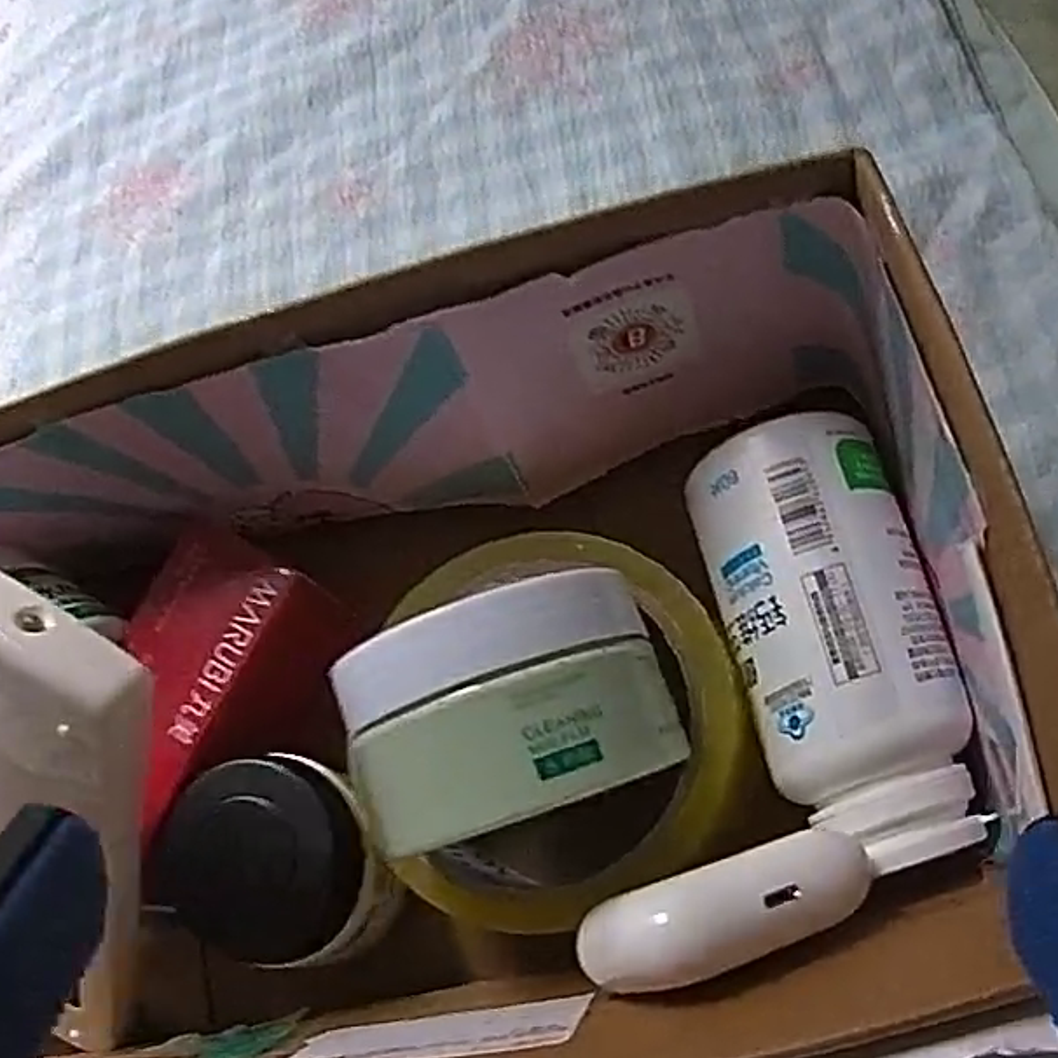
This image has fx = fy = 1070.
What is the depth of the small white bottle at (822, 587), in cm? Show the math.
Physical span ≈ 8.7 cm
Edges: (769, 422), (886, 784)
Apparent span = sqrt((886 - 769)^2 + (784 - 422)^2) = 380 px
Depth = focal length * physical span / apparent span = 1070 * 8.7 / 380 = 24.5 cm
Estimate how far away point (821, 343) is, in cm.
26.7
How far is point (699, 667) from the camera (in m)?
0.24
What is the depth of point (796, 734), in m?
0.23
